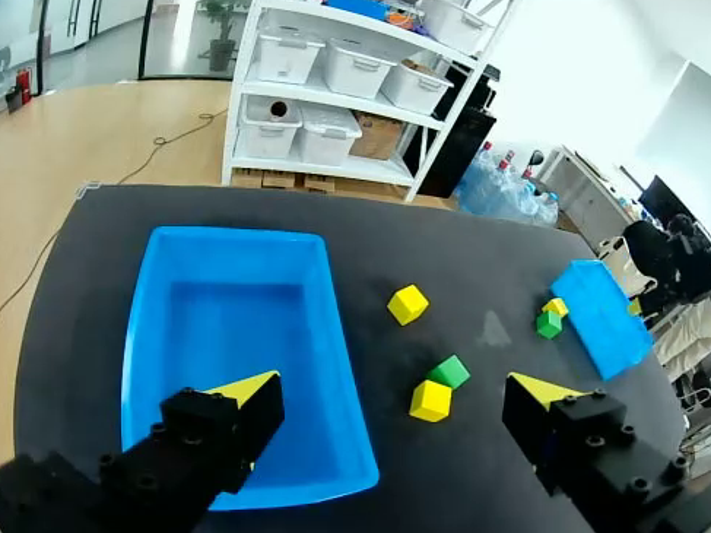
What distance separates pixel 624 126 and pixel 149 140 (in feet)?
14.35

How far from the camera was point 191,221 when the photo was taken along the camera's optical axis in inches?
13.80

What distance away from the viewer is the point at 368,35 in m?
1.42

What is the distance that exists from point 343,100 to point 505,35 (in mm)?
1426

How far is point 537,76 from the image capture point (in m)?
1.79

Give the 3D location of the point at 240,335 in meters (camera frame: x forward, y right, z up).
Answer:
(0.280, -0.113, -0.066)

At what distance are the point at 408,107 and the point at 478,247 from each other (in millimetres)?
1198

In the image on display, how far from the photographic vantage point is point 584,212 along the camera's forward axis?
241.4cm

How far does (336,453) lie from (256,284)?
0.19m

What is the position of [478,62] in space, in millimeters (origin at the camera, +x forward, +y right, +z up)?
(1227, 594, 1054)

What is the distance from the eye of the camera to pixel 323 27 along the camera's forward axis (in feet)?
4.38

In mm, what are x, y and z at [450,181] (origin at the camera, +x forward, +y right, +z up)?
(1950, 631, 575)

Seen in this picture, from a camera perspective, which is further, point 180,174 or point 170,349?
point 180,174

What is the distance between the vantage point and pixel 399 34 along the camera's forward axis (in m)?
1.08

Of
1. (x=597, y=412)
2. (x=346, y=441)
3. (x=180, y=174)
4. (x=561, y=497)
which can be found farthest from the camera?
(x=180, y=174)

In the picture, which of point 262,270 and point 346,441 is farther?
point 262,270

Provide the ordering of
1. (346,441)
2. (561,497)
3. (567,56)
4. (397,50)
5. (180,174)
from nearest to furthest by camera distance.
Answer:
1. (346,441)
2. (561,497)
3. (180,174)
4. (397,50)
5. (567,56)

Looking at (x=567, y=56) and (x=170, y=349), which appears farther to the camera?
(x=567, y=56)

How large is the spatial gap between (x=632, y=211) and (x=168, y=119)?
386.0cm

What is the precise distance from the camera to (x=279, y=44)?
1.04m

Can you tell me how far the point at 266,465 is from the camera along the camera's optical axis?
0.689ft

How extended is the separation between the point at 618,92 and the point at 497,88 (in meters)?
1.59

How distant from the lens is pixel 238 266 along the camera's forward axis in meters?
0.30
